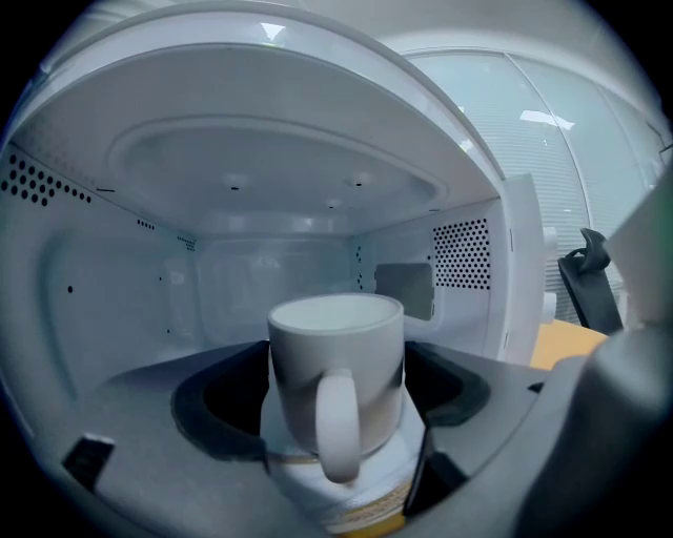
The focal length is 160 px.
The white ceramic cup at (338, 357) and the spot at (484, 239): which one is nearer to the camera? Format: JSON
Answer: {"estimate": "white ceramic cup at (338, 357)"}
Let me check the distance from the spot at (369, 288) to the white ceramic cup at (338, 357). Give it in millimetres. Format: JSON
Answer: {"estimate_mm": 217}
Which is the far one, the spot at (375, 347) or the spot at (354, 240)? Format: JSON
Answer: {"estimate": "spot at (354, 240)"}
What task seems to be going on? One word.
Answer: Heating
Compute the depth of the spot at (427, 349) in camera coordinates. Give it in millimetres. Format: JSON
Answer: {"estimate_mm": 81}
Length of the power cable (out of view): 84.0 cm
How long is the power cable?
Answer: The power cable is 84.0 cm long.
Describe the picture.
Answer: A fisheye view shows a gripper with black fingers around a white mug, in front of the open interior of a white microwave, with pale glass panels in the background at right.
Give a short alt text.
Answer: A gripper holds a white mug at the opening of a white microwave.
